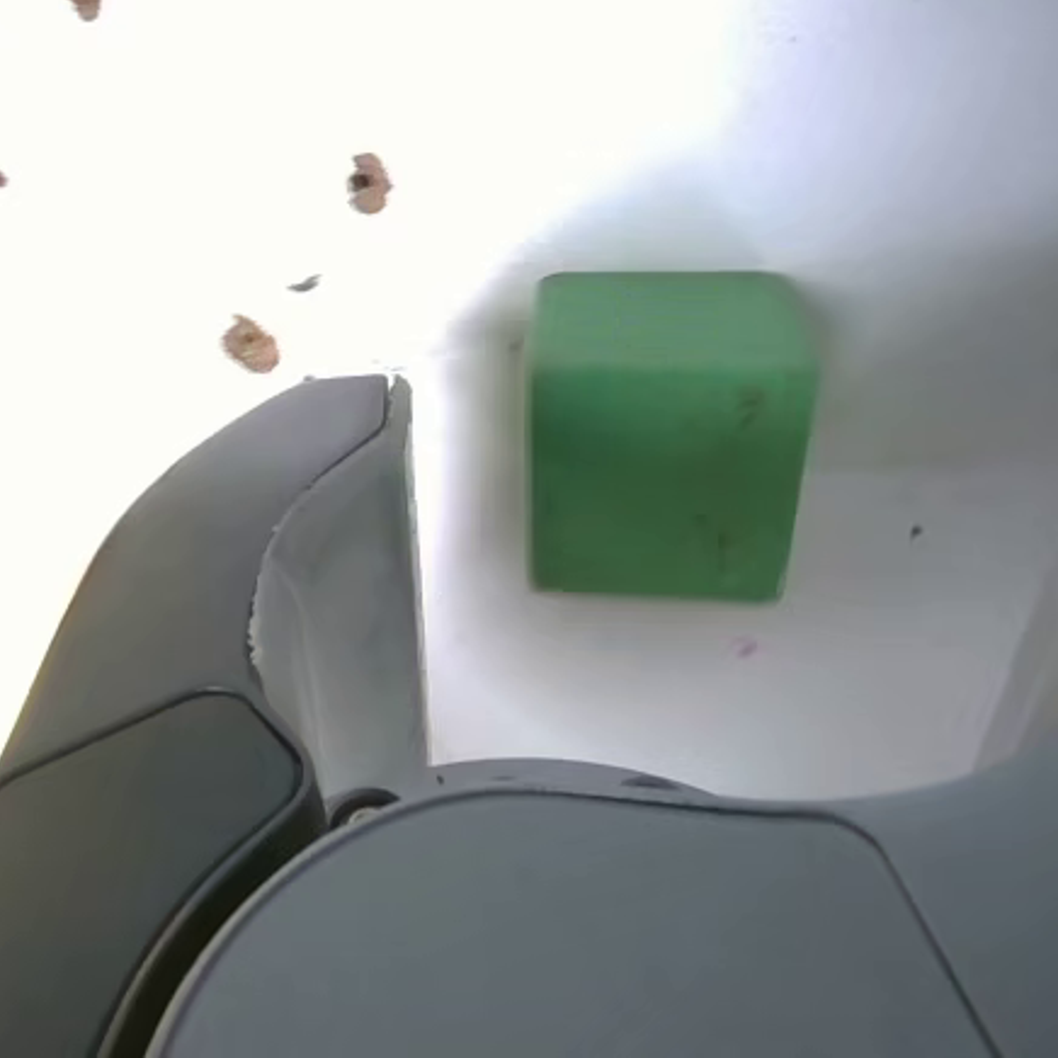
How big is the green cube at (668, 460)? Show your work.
True size ≈ 5.4 cm
Edge pixels: (661, 598), (678, 274)
Size in the image = sqrt((678 - 661)^2 + (598 - 274)^2) = 324 px
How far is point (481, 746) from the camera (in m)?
0.228
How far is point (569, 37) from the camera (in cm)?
14.6
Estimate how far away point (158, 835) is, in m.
0.065
